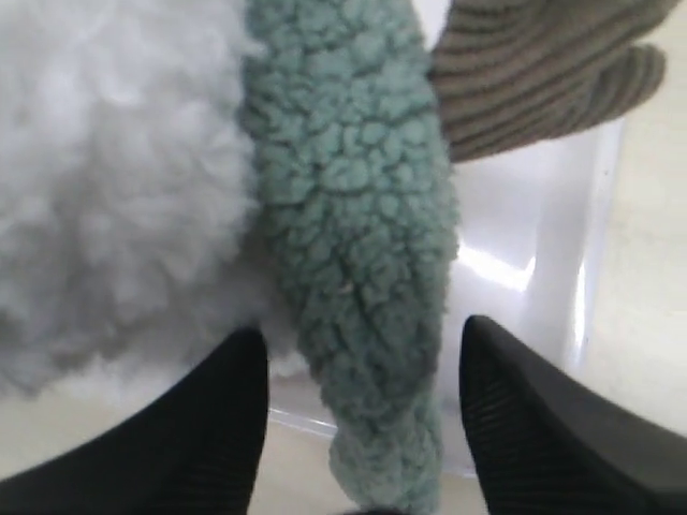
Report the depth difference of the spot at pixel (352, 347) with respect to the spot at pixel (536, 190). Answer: -9.5 cm.
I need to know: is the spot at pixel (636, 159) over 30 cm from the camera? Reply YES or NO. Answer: NO.
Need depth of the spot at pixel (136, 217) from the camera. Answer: 8.6 cm.
